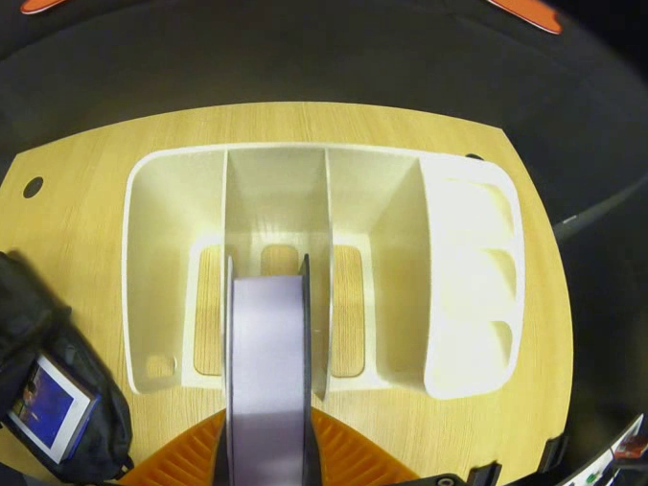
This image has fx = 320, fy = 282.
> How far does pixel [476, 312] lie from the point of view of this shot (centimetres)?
approx. 22.7 cm
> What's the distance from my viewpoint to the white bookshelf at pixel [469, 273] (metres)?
approx. 0.237 m
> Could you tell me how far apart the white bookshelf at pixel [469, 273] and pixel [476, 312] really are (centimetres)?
approx. 3.6 cm
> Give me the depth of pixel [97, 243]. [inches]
approx. 14.7 in
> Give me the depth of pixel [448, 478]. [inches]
approx. 2.4 in
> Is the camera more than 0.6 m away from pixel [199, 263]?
no
